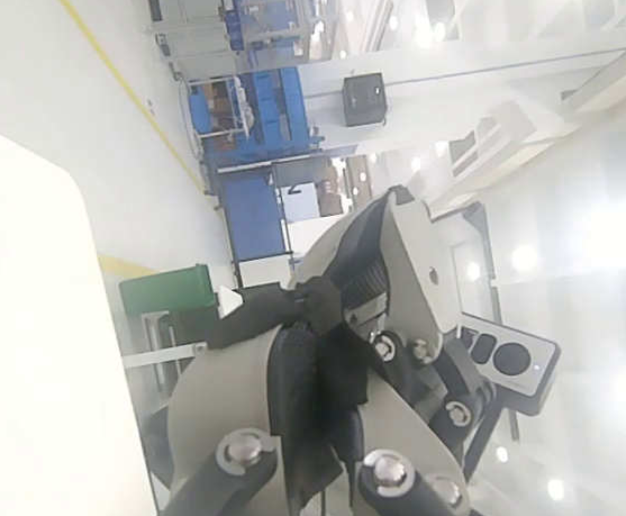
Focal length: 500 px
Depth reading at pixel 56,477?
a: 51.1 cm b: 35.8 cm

a

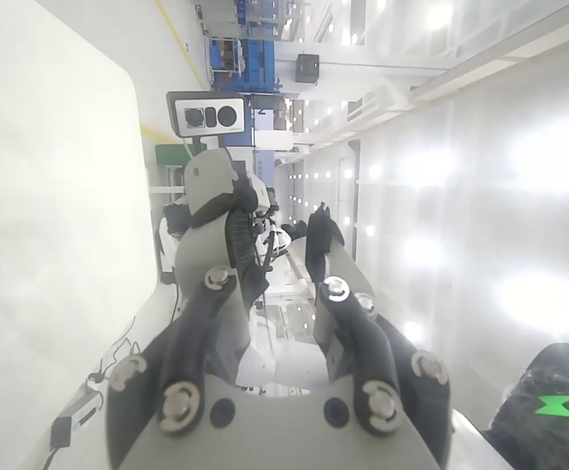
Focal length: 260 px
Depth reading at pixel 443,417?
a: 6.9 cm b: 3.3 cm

a

